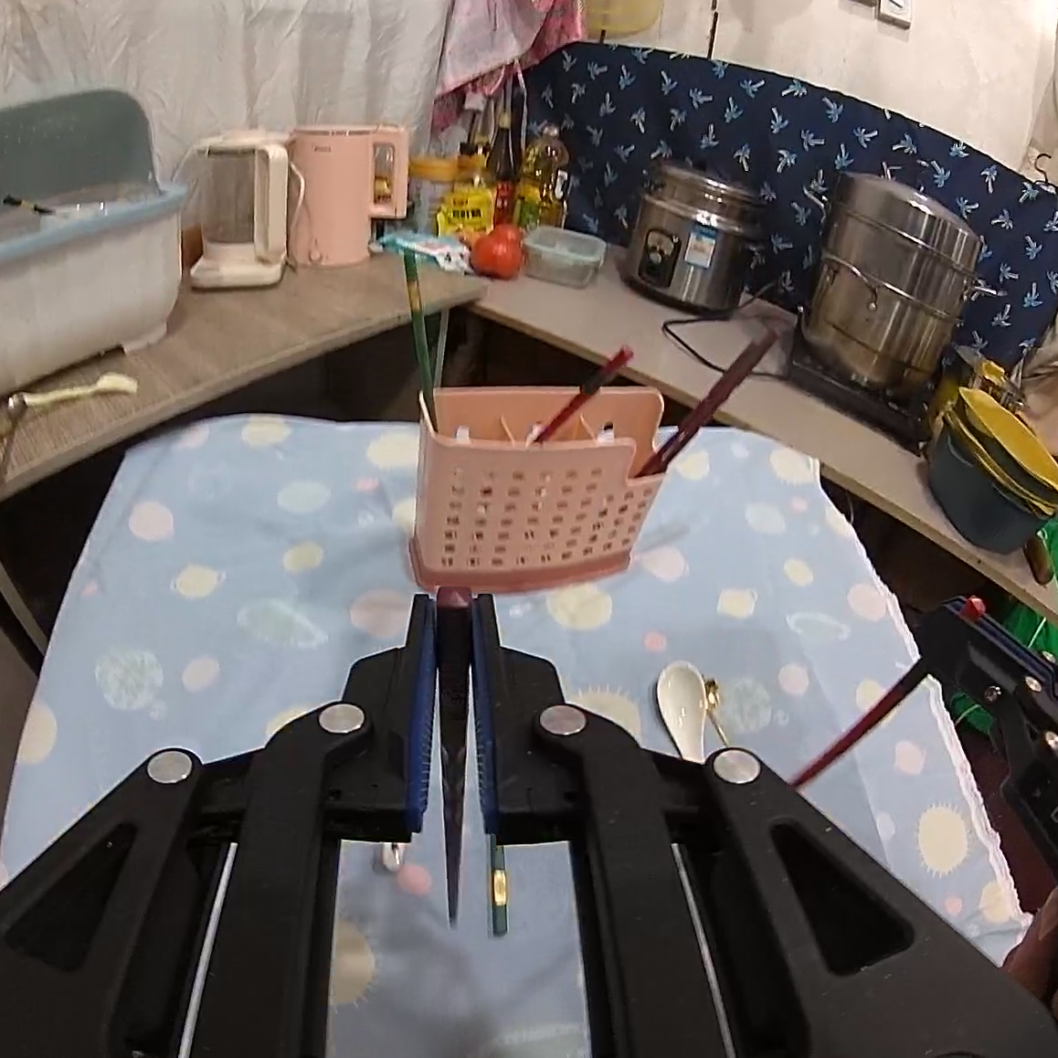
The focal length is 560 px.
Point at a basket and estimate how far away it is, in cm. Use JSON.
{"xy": [510, 515], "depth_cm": 39.1}
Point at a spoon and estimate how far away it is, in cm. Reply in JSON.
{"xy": [682, 701], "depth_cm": 35.6}
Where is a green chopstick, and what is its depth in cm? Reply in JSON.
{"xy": [414, 301], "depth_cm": 36.0}
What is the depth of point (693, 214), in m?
0.856
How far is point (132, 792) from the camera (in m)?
0.053
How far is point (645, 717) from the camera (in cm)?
35.5
